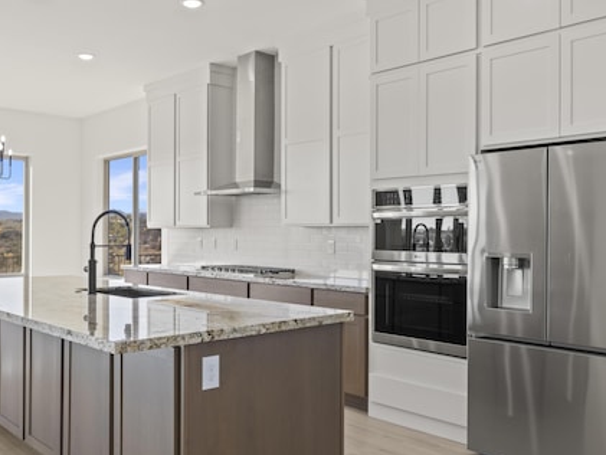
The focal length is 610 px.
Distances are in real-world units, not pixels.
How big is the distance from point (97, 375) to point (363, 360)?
209cm

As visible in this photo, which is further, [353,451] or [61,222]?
[61,222]

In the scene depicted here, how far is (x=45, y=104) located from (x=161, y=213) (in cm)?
241

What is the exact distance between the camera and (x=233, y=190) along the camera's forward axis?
18.1 feet

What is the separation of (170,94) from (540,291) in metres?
4.38

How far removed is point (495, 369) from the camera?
3.29 metres

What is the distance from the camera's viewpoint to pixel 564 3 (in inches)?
127

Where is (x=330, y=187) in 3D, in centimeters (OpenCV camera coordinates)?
(20, -30, 473)

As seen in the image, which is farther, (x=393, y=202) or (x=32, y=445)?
(x=393, y=202)

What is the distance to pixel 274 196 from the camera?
573 centimetres

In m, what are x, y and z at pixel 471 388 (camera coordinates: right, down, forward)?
(0.90, 0.87, 3.41)

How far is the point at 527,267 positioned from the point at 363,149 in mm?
1645

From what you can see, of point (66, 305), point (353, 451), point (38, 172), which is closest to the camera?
point (66, 305)

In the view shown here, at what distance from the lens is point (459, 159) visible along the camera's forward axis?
11.9 ft

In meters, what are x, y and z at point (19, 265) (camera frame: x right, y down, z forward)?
(-3.81, 0.51, 7.90)

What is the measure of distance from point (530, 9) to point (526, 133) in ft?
2.12

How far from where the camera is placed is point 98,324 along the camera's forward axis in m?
2.21

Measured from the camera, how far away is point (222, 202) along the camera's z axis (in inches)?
238

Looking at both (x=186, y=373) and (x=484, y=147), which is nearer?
(x=186, y=373)

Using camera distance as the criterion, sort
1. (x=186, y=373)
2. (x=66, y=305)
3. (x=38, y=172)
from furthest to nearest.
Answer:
(x=38, y=172)
(x=66, y=305)
(x=186, y=373)

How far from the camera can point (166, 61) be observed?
5.71 metres

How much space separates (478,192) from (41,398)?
8.21ft

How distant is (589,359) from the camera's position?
118 inches
